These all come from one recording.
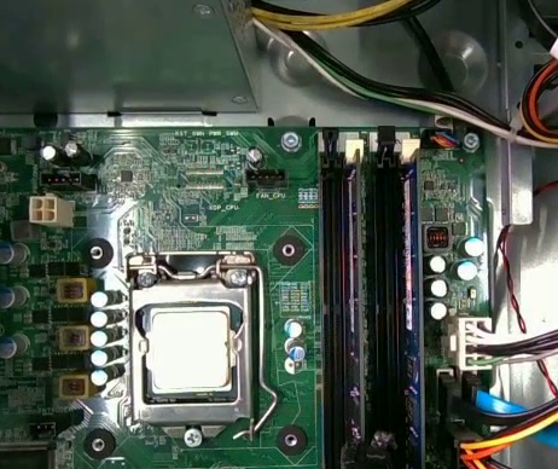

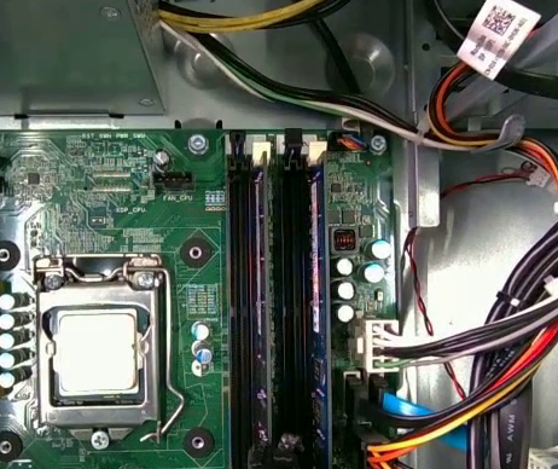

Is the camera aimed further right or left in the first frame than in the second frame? left
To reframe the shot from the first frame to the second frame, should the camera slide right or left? right
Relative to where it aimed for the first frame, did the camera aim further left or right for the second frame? right
